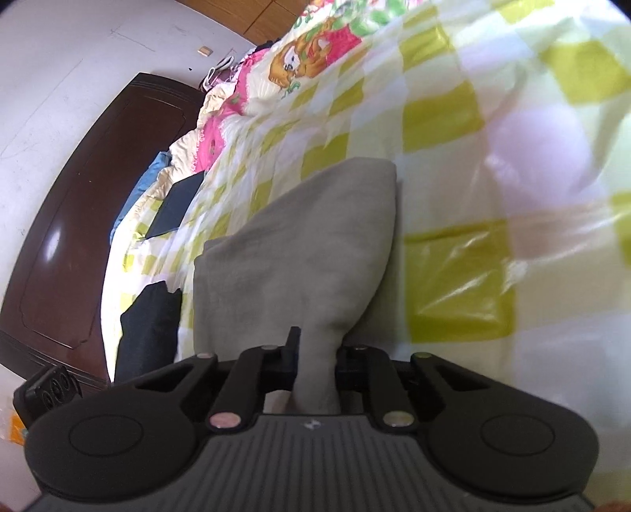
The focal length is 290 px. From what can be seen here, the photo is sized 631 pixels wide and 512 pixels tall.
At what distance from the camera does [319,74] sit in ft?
1.402

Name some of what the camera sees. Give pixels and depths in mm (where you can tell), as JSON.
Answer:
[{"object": "dark garment", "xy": [145, 327], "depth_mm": 440}, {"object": "headboard", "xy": [79, 236], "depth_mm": 872}, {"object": "pants", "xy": [308, 244]}]

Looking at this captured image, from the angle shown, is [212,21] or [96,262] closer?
[96,262]

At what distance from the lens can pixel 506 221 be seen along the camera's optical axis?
0.345 ft

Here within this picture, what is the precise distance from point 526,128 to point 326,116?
0.241 metres

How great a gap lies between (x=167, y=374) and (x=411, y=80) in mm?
259

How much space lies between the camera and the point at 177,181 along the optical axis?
35.44 inches

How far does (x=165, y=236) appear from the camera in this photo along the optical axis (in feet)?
2.417

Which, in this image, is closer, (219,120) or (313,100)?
(313,100)

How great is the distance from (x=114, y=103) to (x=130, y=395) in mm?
1616

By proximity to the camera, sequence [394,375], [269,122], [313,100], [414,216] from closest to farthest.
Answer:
1. [394,375]
2. [414,216]
3. [313,100]
4. [269,122]

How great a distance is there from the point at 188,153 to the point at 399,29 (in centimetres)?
85.3

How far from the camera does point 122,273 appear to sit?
0.741 meters

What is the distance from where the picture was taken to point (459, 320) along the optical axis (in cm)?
11.2

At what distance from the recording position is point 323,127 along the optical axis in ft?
0.935

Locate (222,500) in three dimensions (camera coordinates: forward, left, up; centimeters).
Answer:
(3.4, 1.4, -3.8)

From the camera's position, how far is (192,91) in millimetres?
1292

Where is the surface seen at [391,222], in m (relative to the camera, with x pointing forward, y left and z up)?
(0.141, -0.040, 0.021)
